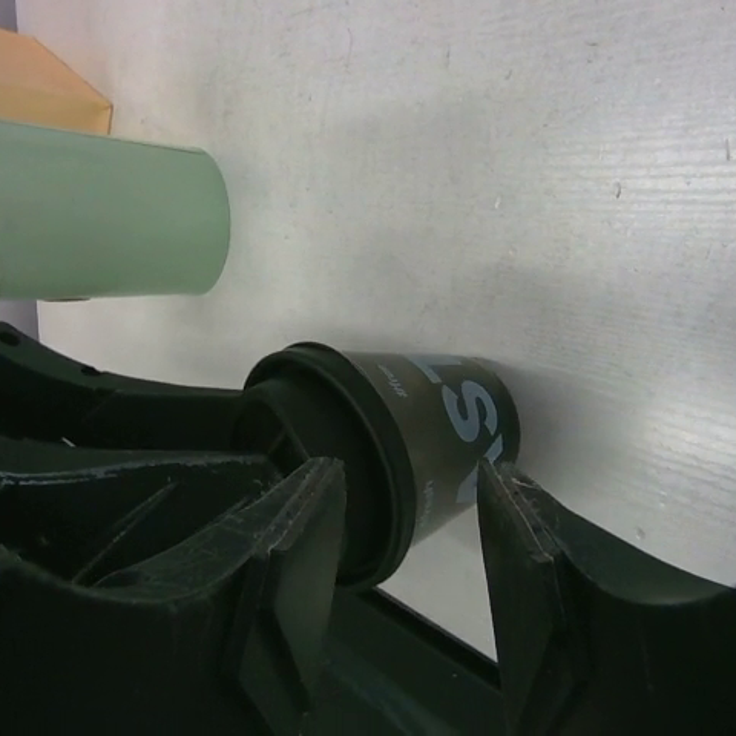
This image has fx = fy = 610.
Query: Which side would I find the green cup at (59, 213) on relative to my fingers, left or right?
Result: The green cup at (59, 213)? left.
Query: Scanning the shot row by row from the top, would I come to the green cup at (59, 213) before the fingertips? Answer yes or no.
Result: Yes.
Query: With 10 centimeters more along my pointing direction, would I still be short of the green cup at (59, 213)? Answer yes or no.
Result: Yes.
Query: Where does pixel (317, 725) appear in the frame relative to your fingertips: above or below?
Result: In the frame, pixel (317, 725) is below the fingertips.
